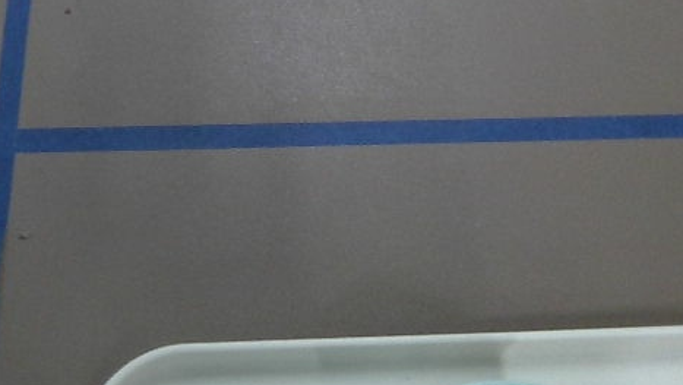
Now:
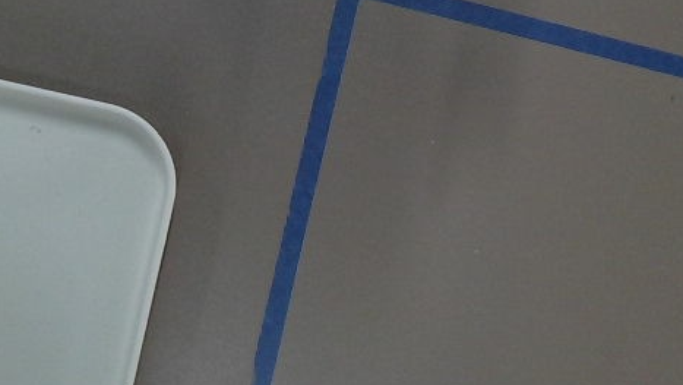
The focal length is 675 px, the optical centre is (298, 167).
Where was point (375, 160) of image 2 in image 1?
out of view
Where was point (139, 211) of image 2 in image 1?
out of view
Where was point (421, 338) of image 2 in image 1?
out of view
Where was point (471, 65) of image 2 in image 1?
out of view
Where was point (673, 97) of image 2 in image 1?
out of view
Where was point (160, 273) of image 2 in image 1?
out of view
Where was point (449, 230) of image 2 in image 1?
out of view
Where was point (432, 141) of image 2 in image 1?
out of view
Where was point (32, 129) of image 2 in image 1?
out of view
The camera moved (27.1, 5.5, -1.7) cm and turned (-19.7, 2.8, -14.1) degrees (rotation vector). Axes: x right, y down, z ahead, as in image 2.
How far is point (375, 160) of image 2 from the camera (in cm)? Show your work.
Same point in image 1: out of view, so can't triangulate
Depth ≈ 31.3 cm
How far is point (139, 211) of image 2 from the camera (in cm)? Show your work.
Same point in image 1: out of view, so can't triangulate
Depth ≈ 30.1 cm
